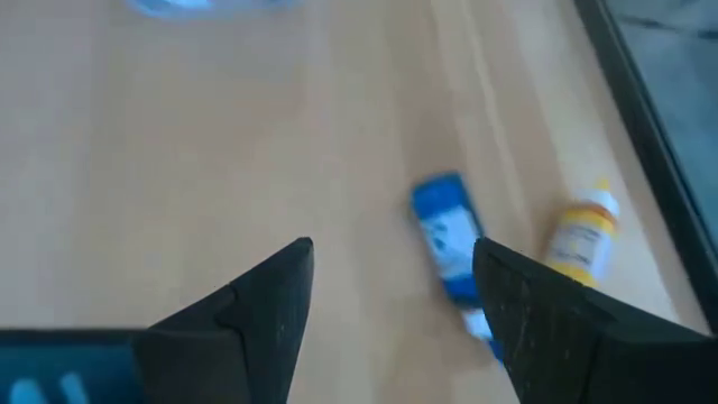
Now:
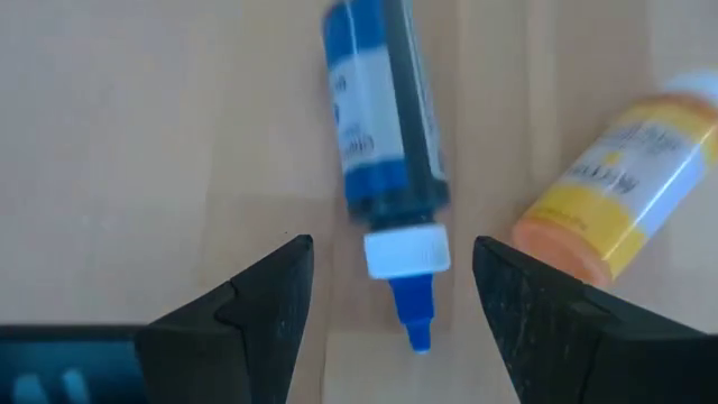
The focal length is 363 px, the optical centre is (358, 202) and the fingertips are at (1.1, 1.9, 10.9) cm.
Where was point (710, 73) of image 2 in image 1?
[600, 191]
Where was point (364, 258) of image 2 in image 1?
[464, 329]
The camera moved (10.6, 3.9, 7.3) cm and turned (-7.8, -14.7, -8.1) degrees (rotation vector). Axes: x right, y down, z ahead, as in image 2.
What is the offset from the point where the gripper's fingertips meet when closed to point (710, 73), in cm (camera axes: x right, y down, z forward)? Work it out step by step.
Match in image 1: (600, 191)
Lens distortion: small
With the camera's turn undone = (600, 191) rotated by (7.8, 14.7, 8.1) degrees = (772, 183)
Parallax in y = 183 - 73 = 110 px
Pixels from centre = 183 - 202 = -19 px
Depth = (focal length * move down - pixels from centre * move ahead) / parallax = (363 * 3.9 - (-19) * 7.3) / 110 = (1415.7 - (-138.7)) / 110 = 1554.4 / 110 = 14.1 cm
Right of the camera = (x - centre x) * depth / focal length = (710 - 358) * 14.1 / 363 = 13.7 cm
Down from the camera = (y - centre y) * depth / focal length = (73 - 202) * 14.1 / 363 = -5.0 cm
From the fingertips = (right, down, depth) - fingertips = (13.7, -5.0, 14.1) - (1.1, 1.9, 10.9) = (12.6, -6.9, 3.2) cm
Would the fingertips close on that exact spot? no
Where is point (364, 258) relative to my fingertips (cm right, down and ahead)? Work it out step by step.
Match in image 1: (464, 329)
Lens distortion: small
With the camera's turn undone = (464, 329) rotated by (7.8, 14.7, 8.1) degrees = (550, 307)
Parallax in x = 550 - 364 = 186 px
Pixels from centre = 550 - 358 = 192 px
Depth = (focal length * move right - pixels from centre * move ahead) / parallax = (363 * 10.6 - 192 * 7.3) / 186 = (3847.8 - 1401.6) / 186 = 2446.2 / 186 = 13.2 cm
Right of the camera = (x - centre x) * depth / focal length = (364 - 358) * 13.2 / 363 = 0.2 cm
Down from the camera = (y - centre y) * depth / focal length = (258 - 202) * 13.2 / 363 = 2.0 cm
From the fingertips = (right, down, depth) - fingertips = (0.2, 2.0, 13.2) - (1.1, 1.9, 10.9) = (-0.9, 0.1, 2.3) cm
Would the fingertips close on that exact spot? no
